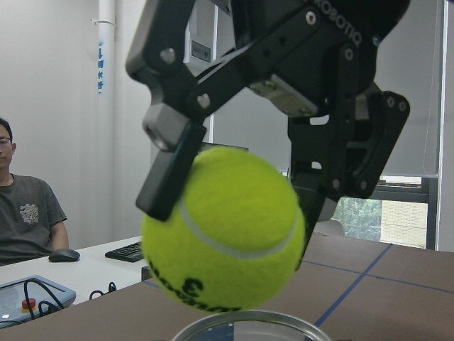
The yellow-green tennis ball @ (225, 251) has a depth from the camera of 12.1 centimetres.
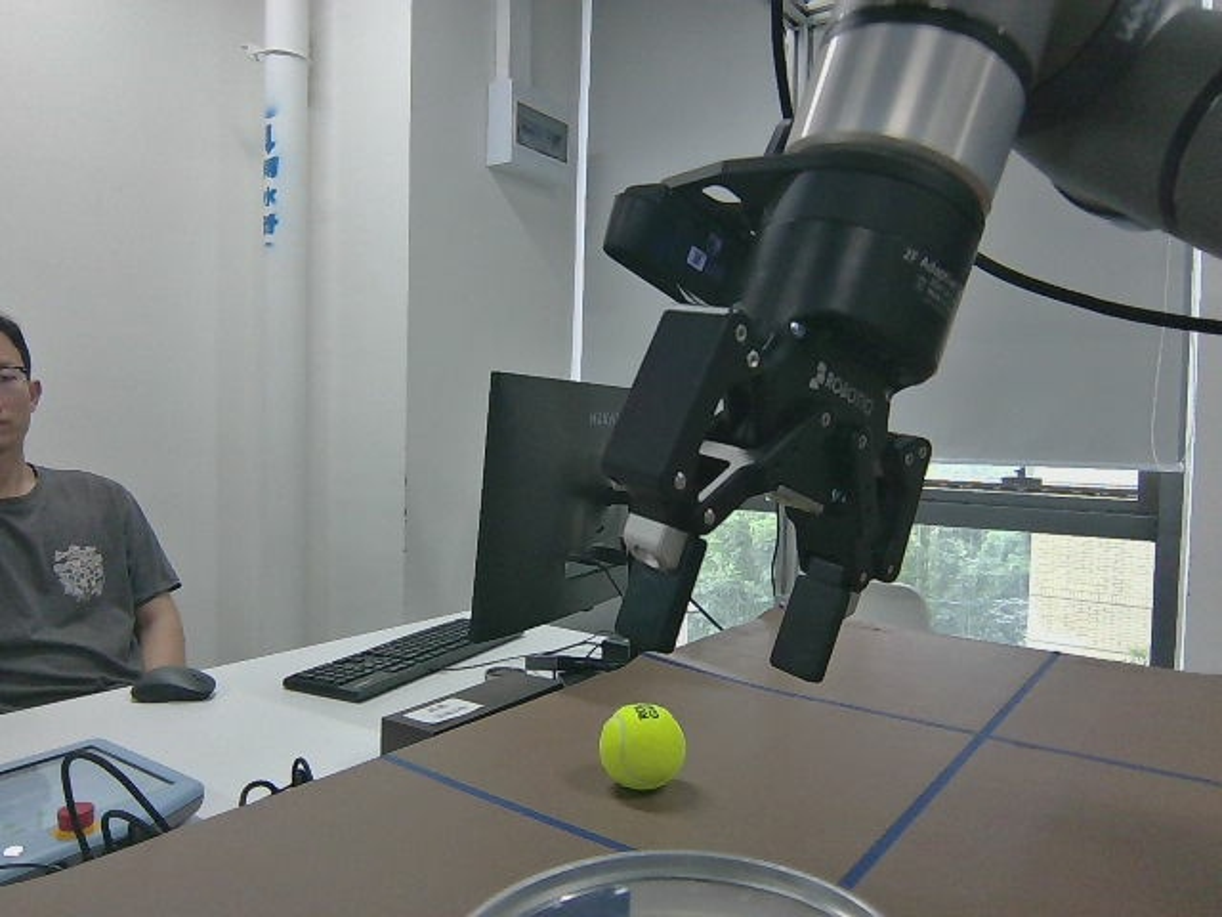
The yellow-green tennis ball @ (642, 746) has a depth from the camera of 68.6 centimetres.
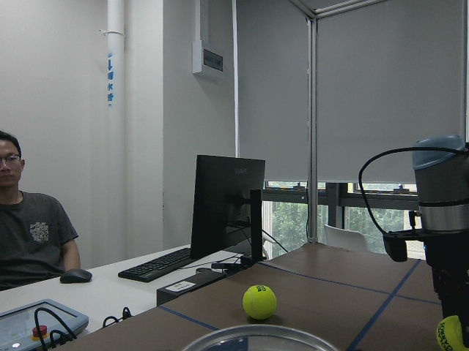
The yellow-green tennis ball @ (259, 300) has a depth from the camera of 67.0 centimetres.
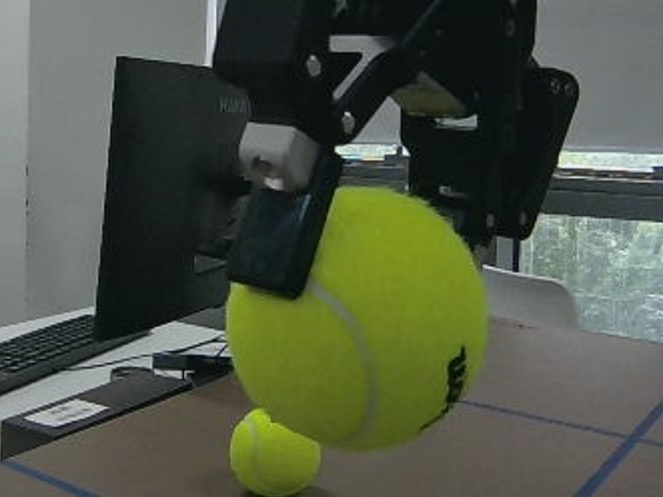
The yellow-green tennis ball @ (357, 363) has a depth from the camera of 23.4 centimetres.
